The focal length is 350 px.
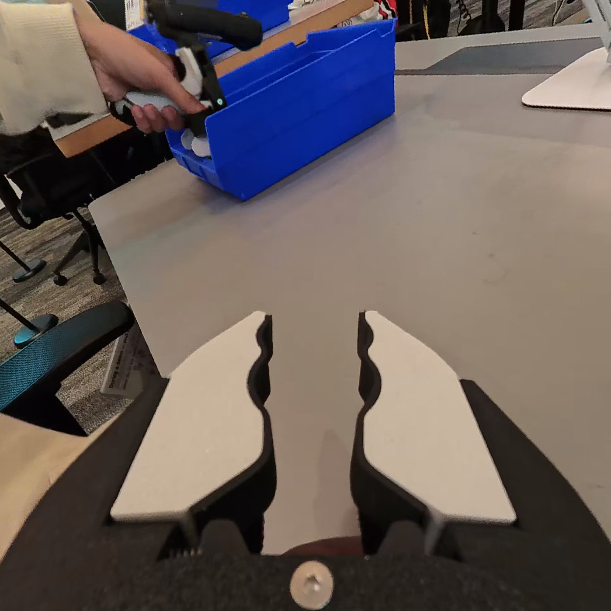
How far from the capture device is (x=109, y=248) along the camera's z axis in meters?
0.509

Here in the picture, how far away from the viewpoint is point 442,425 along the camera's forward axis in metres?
0.076

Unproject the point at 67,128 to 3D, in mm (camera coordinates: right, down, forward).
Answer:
(-474, -346, 765)

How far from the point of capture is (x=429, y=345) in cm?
22.0

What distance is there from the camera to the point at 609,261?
0.736ft

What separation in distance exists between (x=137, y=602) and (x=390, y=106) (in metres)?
0.597

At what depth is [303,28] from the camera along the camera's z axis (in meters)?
0.813

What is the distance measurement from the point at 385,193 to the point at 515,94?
23.9 cm

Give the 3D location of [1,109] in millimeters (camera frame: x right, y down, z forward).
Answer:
(-317, -200, 404)

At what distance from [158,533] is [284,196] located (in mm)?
430

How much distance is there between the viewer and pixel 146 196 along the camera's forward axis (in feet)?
2.059

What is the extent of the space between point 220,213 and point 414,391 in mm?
437

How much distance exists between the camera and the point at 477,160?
14.65 inches

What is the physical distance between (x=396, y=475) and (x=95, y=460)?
2.37 inches

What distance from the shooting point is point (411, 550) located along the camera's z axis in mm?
52

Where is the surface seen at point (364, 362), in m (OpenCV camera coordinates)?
(0.017, 0.017, 0.100)

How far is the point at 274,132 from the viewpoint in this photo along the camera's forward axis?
0.452m

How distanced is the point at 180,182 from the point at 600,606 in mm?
675
